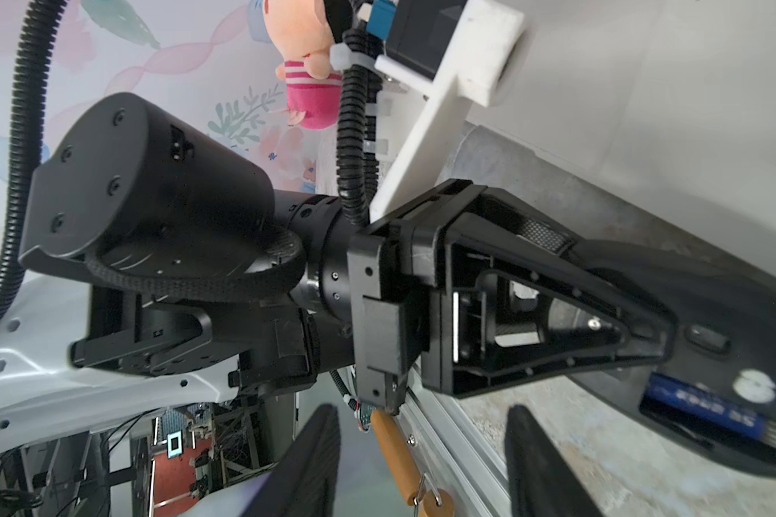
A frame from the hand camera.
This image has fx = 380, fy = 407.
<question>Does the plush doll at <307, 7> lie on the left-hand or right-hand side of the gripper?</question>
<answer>left</answer>
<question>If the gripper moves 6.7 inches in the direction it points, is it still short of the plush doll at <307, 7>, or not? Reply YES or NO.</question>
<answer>YES</answer>
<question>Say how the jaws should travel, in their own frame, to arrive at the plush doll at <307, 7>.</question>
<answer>left 5.2 inches, up 3.3 inches, forward 15.8 inches</answer>
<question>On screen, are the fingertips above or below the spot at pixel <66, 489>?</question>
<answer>above</answer>
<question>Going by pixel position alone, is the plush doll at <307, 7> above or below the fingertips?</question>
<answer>above</answer>
